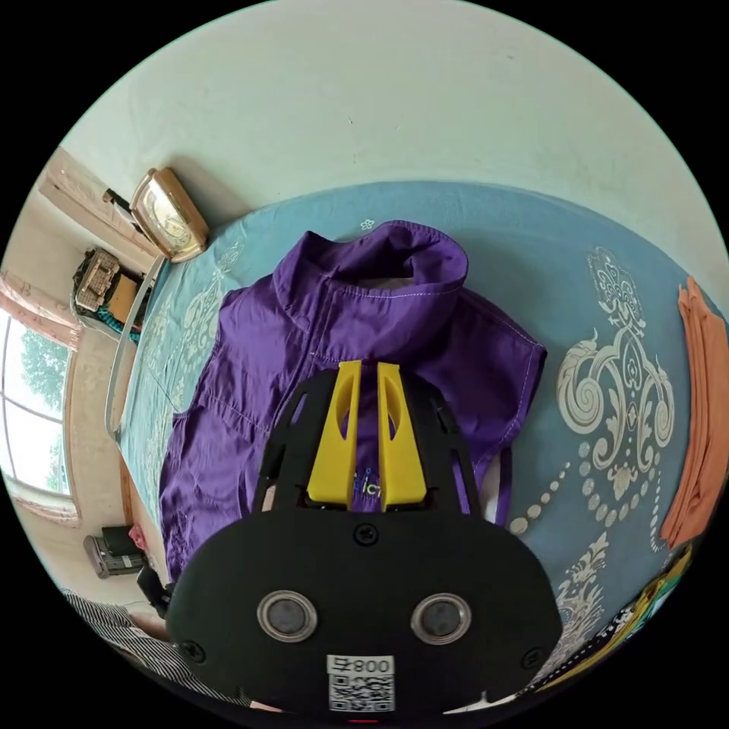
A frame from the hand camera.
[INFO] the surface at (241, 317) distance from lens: 269 mm.
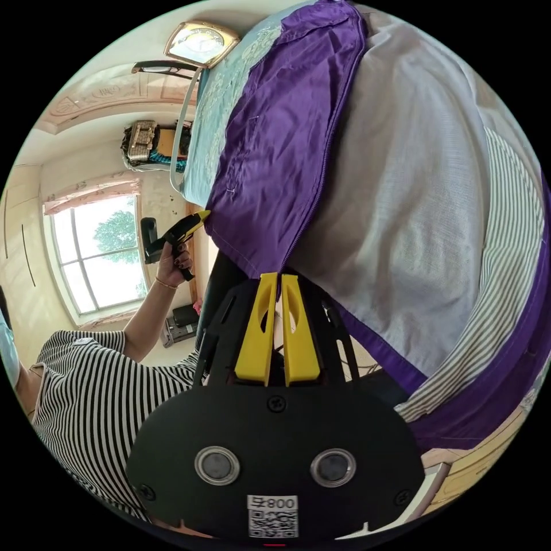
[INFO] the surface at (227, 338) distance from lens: 72 mm.
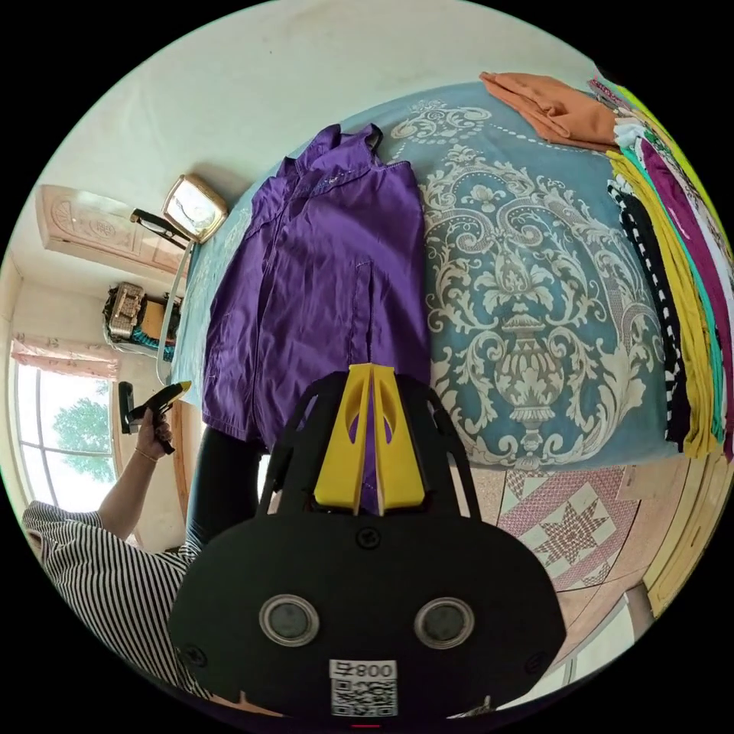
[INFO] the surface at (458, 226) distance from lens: 214 mm.
